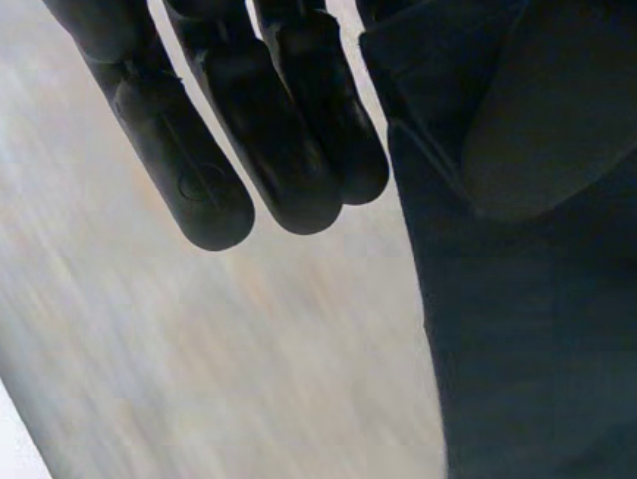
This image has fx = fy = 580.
Q: Guess how far pixel 33,256 is from the lens.
A: Roughly 25.0 inches
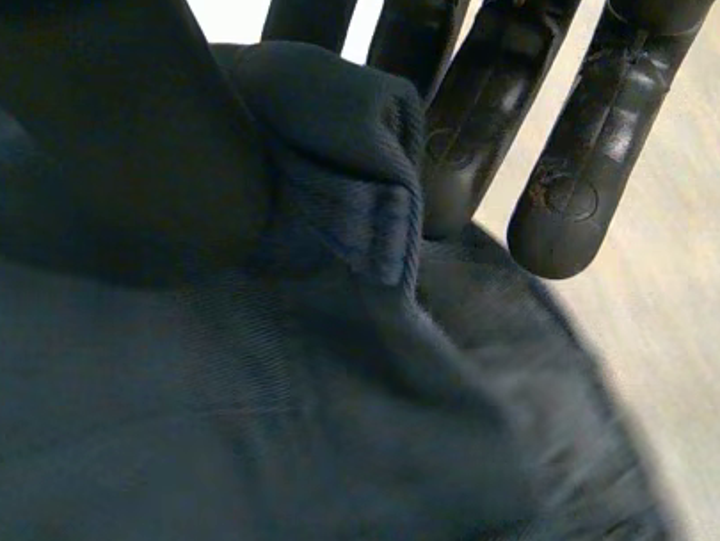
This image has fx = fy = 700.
Q: Guess how far pixel 639,226 is from the lens.
A: Roughly 24.7 inches
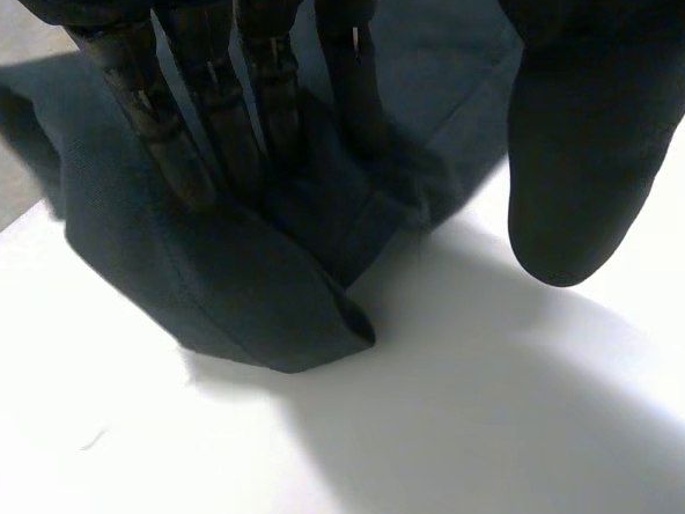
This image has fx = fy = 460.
Q: Guess how far pixel 56,35 is from the lens.
A: Roughly 23.3 inches
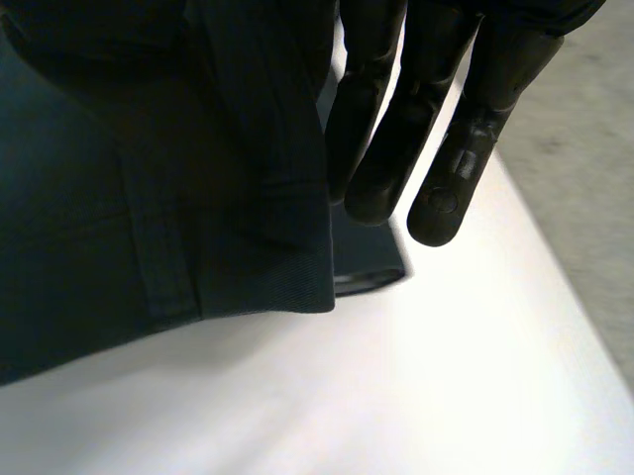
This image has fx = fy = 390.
Q: Guess how far pixel 518,195 is from the lens.
A: Roughly 24.1 inches
